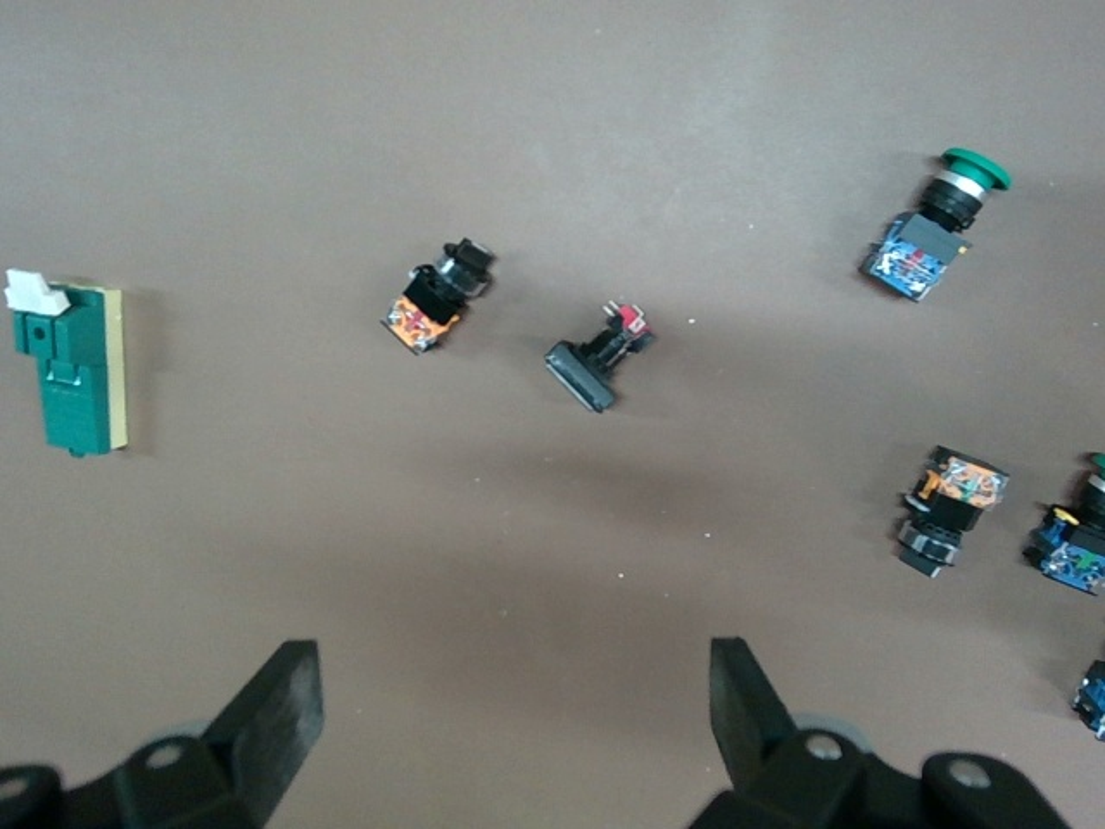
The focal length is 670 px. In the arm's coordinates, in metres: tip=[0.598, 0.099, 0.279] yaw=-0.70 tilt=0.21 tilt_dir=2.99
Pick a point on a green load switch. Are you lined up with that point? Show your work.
Green load switch: pixel (66, 323)
Spot straight below the gripper: (613, 410)
Offset right in the image ≈ -0.363 m
Offset up in the image ≈ 0.062 m
Image right, in the arm's axes = (cos(yaw), sin(yaw)) = (cos(-0.70), sin(-0.70)) = (0.765, -0.644)
Image up, in the arm's axes = (-sin(yaw), cos(yaw)) = (0.644, 0.765)
Move = offset right × image right + offset up × image up = -0.363 × (0.765, -0.644) + 0.062 × (0.644, 0.765) = (-0.238, 0.281) m
Goal = tip + move = (0.598, 0.099) + (-0.238, 0.281) = (0.360, 0.380) m
Distance to move = √((-0.238)² + 0.281²) = 0.368 m
Lined up (within 0.02 m)? 0.368 ≥ 0.02, so no
